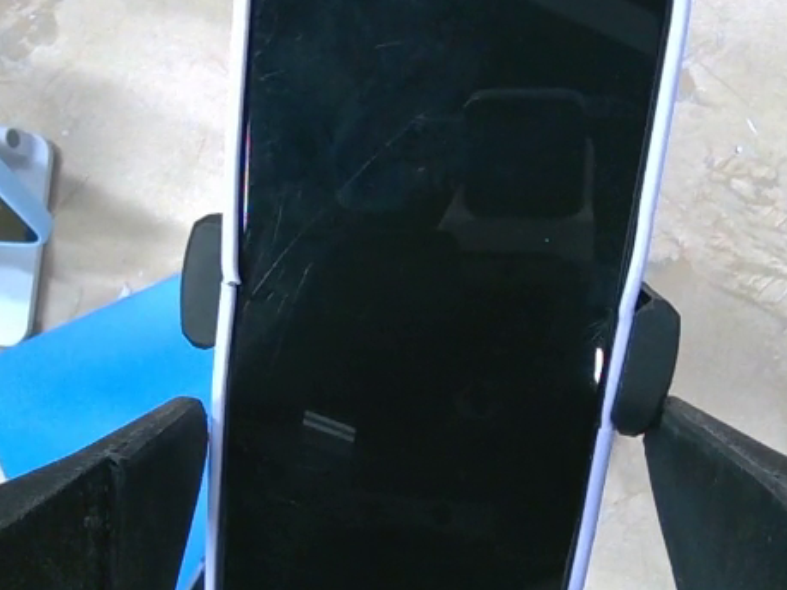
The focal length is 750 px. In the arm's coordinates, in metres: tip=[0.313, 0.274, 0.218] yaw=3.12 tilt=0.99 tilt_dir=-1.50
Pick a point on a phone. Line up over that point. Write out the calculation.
Phone: at (448, 254)
Going straight down, the gripper lands at: (424, 410)
Offset right in the image ≈ 0.007 m
Offset up in the image ≈ 0.028 m
Image right, in the arm's axes = (cos(yaw), sin(yaw)) = (cos(3.12), sin(3.12)) = (-1.000, 0.022)
Image up, in the arm's axes = (-sin(yaw), cos(yaw)) = (-0.022, -1.000)
Move = offset right * image right + offset up * image up = 0.007 * (-1.000, 0.022) + 0.028 * (-0.022, -1.000) = (-0.008, -0.028) m
Goal = tip + move = (0.313, 0.274) + (-0.008, -0.028) = (0.305, 0.246) m
Length of the move = sqrt((-0.008)^2 + (-0.028)^2) = 0.029 m
Lined up to begin with (within 0.02 m)? 0.029 >= 0.02, so no
